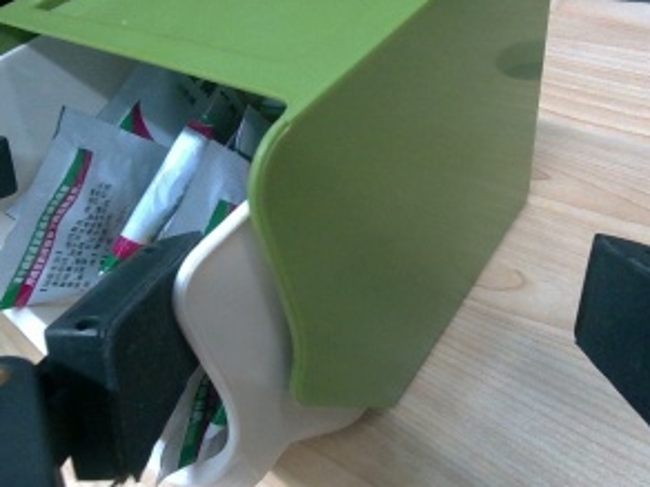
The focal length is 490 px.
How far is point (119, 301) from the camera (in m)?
0.07
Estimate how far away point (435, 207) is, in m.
0.14
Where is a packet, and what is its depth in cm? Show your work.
Position in the image: (101, 165)
Opposite edges: (33, 304), (117, 127)
Size in pixels = √((117 - 33)² + (304 - 127)²) = 196 px
Real size ≈ 6.7 cm
Distance from the camera = focal length · real size / size in pixels = 490 · 6.7 / 196 = 16.8 cm
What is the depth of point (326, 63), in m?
0.09
